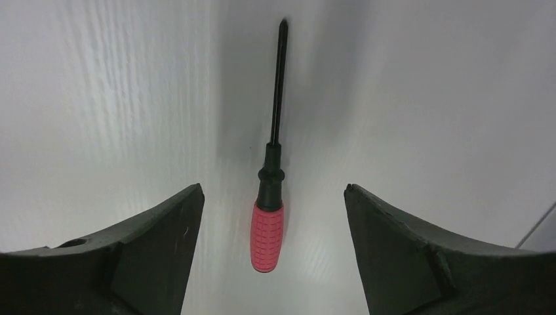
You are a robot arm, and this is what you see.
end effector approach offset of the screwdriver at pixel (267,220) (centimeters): 0.7
